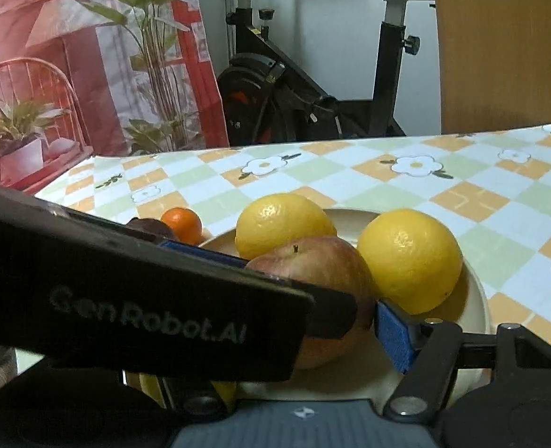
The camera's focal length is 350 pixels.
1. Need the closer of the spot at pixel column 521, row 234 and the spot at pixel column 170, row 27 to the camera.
the spot at pixel column 521, row 234
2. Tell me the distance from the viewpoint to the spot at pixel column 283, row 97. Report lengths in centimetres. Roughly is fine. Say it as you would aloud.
one hundred sixteen centimetres
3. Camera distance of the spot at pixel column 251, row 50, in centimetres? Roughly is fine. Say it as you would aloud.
one hundred sixteen centimetres
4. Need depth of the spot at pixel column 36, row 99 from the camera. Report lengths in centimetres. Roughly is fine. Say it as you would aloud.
seventy-eight centimetres
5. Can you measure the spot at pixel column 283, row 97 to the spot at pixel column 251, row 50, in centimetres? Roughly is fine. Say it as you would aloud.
twenty-two centimetres
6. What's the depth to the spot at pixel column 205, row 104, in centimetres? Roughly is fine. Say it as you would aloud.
one hundred nineteen centimetres
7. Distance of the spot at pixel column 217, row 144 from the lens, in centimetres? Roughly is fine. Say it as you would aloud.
one hundred twenty-seven centimetres
